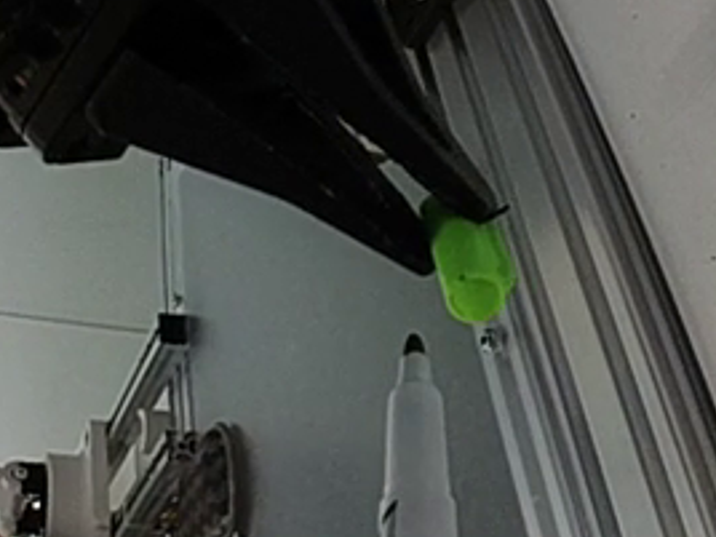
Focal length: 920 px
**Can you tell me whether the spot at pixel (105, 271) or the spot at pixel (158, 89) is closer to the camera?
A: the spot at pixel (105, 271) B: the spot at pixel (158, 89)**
B

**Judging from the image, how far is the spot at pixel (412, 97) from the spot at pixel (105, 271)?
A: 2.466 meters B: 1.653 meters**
B

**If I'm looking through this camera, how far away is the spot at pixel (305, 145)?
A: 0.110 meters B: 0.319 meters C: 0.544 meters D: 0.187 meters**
D

